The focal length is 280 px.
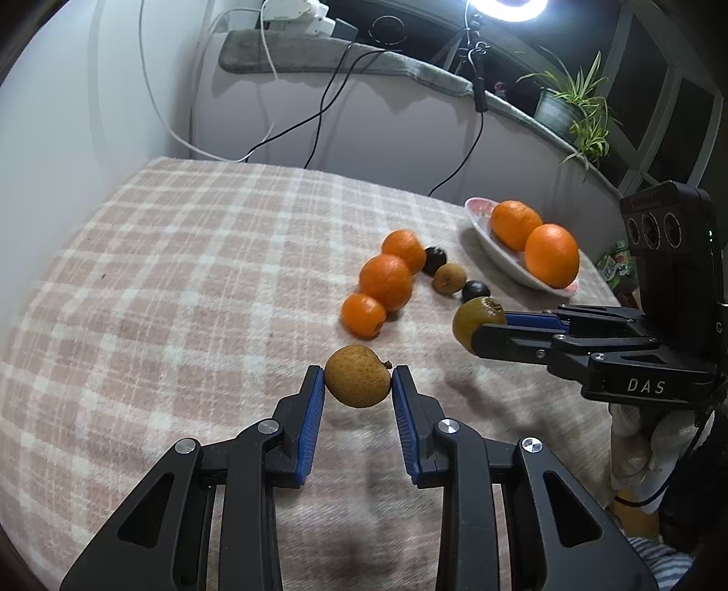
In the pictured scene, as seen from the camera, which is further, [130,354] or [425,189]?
[425,189]

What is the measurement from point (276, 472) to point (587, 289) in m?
0.487

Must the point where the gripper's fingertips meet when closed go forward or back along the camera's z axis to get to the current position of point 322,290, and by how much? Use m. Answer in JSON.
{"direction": "forward", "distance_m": 0.058}

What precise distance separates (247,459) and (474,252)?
29.1 cm

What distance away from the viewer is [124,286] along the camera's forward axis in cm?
14.1

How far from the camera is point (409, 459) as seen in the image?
0.075 metres

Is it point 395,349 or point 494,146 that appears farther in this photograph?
point 494,146

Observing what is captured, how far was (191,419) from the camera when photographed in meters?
0.108

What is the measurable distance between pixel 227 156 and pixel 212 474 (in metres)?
0.511

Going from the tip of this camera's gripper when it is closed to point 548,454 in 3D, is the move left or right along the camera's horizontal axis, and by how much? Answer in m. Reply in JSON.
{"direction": "right", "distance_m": 0.056}

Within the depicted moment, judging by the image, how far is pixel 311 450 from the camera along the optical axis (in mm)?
80

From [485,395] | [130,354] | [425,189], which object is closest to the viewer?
[130,354]

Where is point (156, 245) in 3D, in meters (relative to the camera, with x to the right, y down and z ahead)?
(-0.157, -0.043, 0.174)

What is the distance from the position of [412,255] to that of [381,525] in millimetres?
176

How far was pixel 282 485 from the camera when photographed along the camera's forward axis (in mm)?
66

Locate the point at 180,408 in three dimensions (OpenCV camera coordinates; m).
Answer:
(-0.087, 0.052, 0.109)

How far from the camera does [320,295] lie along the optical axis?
0.185 metres

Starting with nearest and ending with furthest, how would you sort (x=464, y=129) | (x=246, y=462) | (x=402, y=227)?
(x=246, y=462) < (x=402, y=227) < (x=464, y=129)

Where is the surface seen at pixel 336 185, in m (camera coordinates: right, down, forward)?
(-0.025, -0.132, 0.301)

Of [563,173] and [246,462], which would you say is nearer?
[246,462]

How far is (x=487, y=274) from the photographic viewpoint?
0.268m

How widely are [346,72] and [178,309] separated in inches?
16.22

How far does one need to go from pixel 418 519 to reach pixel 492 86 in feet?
4.444

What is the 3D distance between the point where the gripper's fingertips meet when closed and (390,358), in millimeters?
40

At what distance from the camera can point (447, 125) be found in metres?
0.410

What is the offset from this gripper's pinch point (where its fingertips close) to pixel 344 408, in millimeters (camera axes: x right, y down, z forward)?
(-7, 20, 6)

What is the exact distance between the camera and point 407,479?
116 millimetres
